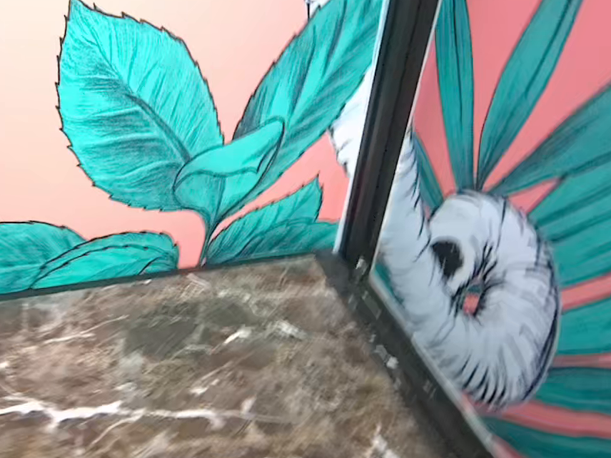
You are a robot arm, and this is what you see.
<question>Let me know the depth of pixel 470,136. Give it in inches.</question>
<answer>18.2 in</answer>
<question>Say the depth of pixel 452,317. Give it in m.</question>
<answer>0.508 m</answer>
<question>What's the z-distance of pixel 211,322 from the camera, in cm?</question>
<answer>46.4 cm</answer>
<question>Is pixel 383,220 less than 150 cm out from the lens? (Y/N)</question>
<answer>Y</answer>
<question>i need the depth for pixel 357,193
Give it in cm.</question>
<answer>59.0 cm</answer>
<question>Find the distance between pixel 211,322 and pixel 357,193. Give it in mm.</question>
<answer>227 mm</answer>
